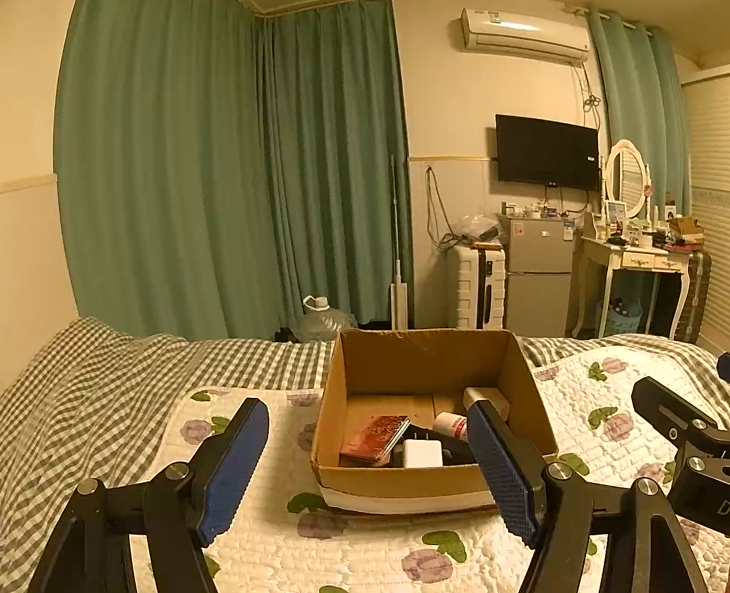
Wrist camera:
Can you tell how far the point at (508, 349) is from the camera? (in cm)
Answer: 39.2 centimetres, roughly.
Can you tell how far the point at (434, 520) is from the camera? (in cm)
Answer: Close to 28.5 centimetres.
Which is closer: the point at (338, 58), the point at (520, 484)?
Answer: The closer one is the point at (520, 484).
